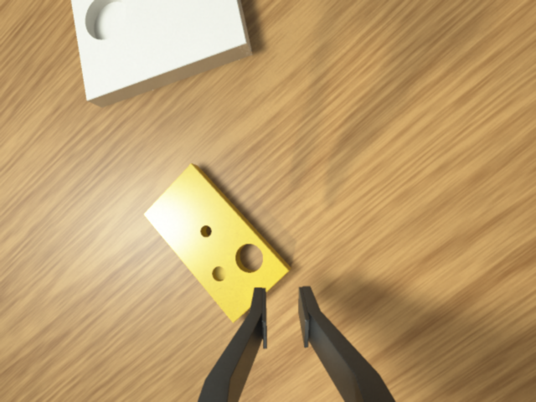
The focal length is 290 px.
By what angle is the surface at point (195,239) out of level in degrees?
0
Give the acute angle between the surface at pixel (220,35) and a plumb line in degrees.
90
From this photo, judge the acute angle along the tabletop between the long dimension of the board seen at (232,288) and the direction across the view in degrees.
46
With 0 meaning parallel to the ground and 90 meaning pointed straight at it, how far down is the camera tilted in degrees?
77
